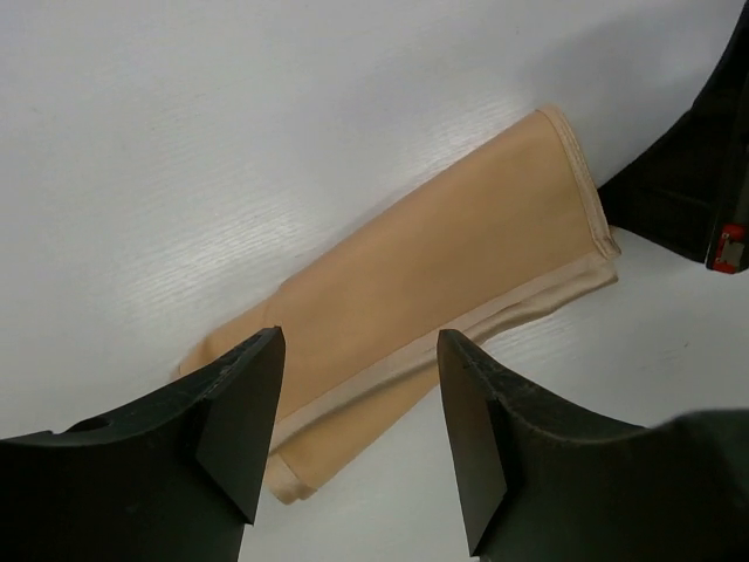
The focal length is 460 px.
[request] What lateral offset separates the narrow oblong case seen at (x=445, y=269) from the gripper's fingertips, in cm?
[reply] Best guess: 4.2 centimetres to the right.
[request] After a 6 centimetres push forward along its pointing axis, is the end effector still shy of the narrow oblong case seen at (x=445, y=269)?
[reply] yes
